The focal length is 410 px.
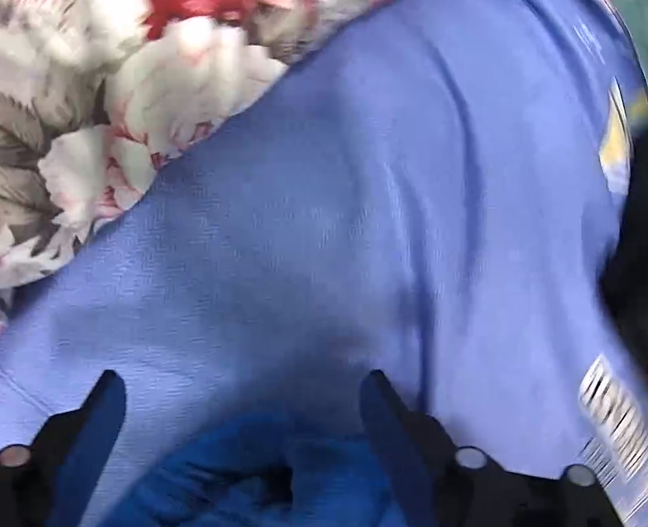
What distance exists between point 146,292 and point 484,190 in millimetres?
202

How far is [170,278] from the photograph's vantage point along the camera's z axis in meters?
0.181

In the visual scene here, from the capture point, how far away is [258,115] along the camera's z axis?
20.3cm

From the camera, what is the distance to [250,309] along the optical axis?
0.193m

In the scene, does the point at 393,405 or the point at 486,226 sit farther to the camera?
the point at 486,226

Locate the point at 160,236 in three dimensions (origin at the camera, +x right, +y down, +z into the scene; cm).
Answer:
(-7.5, -1.3, 18.1)

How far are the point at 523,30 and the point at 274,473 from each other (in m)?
0.329

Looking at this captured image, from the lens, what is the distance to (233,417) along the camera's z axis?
7.05 inches

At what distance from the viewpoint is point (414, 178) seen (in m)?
0.229

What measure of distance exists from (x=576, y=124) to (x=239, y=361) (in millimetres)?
292

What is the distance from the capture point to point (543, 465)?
0.813ft

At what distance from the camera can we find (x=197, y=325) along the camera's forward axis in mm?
183

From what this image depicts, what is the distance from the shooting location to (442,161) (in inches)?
9.25

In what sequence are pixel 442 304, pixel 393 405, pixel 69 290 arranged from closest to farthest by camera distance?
pixel 393 405
pixel 69 290
pixel 442 304

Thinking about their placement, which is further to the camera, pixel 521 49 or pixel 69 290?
pixel 521 49

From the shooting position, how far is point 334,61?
212 millimetres

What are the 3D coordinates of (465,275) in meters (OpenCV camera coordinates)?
(0.084, 0.007, 0.234)

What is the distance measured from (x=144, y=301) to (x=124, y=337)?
19 mm

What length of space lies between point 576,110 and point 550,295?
0.470 feet

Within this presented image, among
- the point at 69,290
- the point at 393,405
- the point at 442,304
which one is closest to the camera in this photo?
the point at 393,405

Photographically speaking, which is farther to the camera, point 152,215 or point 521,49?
point 521,49

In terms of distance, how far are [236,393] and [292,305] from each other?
0.050m

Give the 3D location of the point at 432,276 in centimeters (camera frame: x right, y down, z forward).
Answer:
(6.1, 0.7, 22.7)
